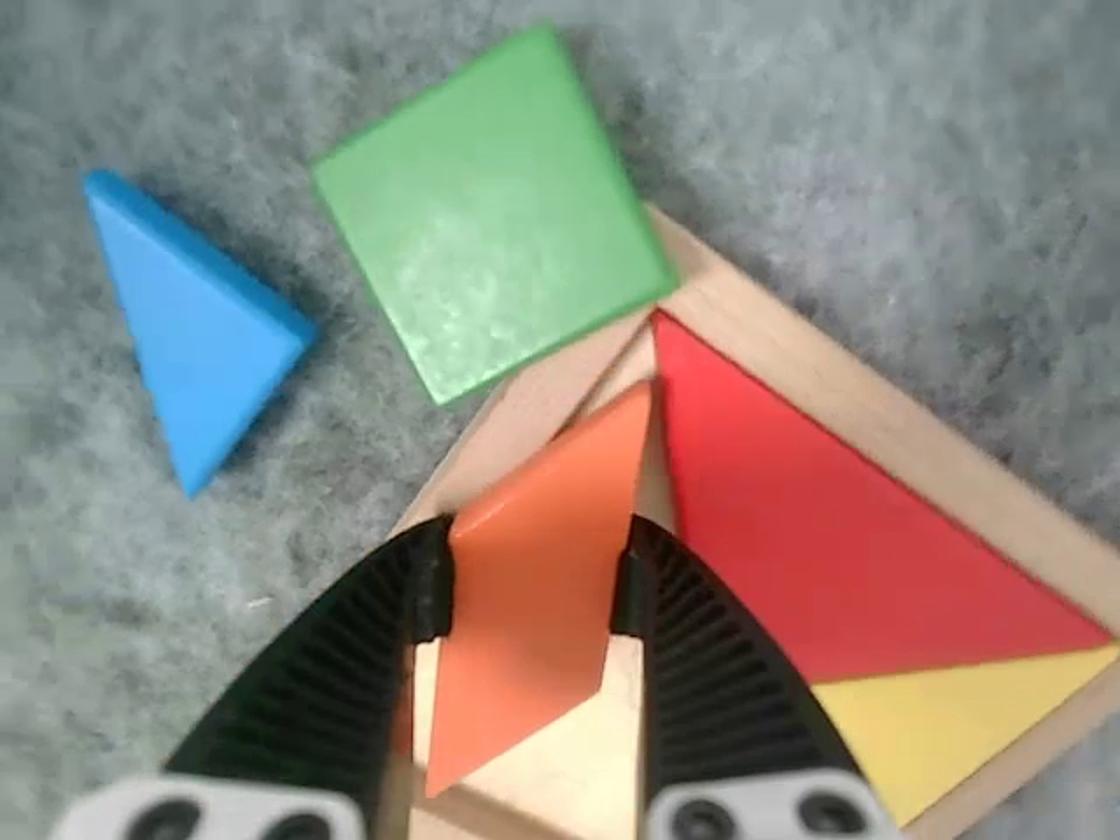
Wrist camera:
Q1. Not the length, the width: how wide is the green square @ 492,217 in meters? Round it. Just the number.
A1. 0.04

